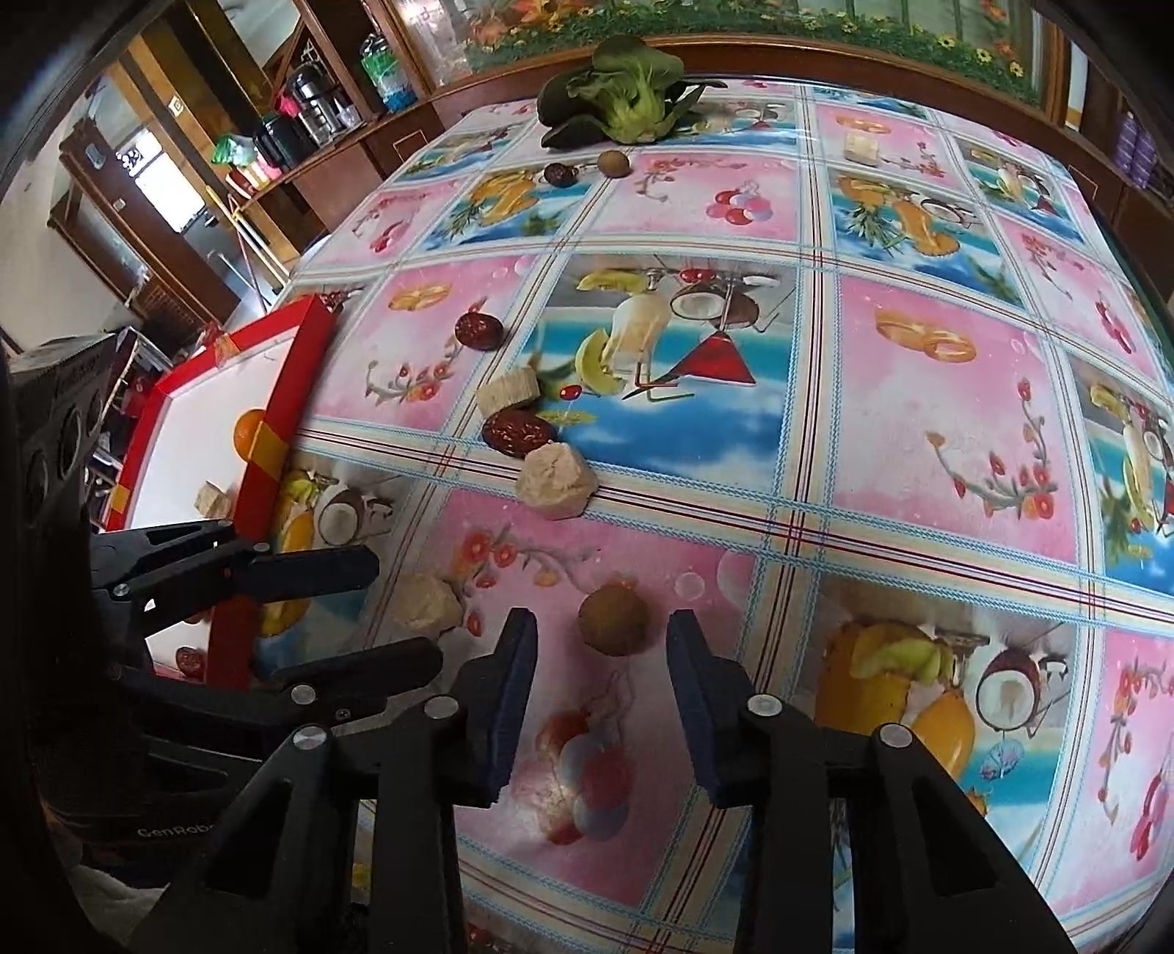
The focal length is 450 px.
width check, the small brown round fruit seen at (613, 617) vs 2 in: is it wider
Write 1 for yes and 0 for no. 0
